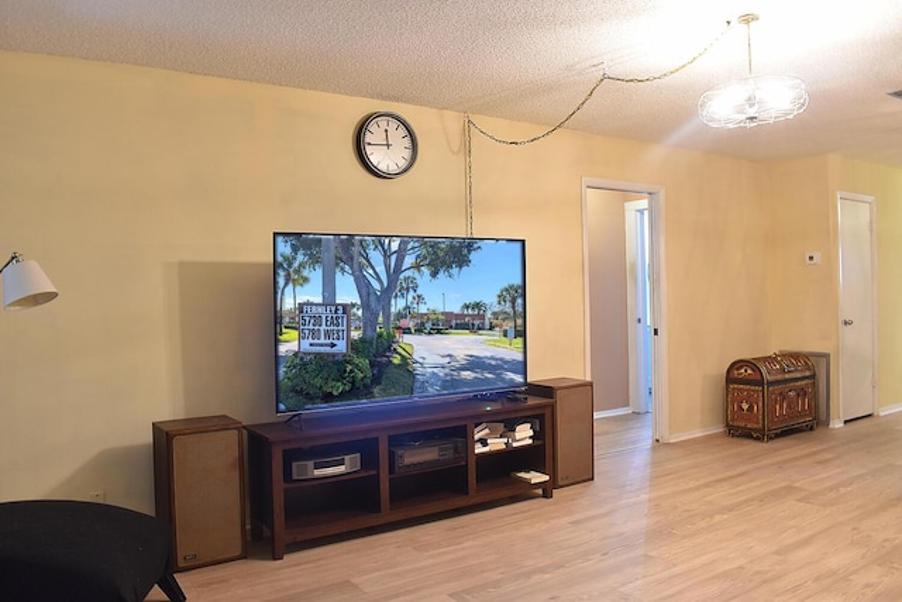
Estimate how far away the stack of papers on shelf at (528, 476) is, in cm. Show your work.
Endpoints: (511, 476), (549, 476)
Real size ≈ 21.2 cm
Size in the image = 549 − 511 = 38 px
Focal length ≈ 720 px
Distance = focal length × real size / size in the image = 720 × 21.2 / 38 = 401.7 cm
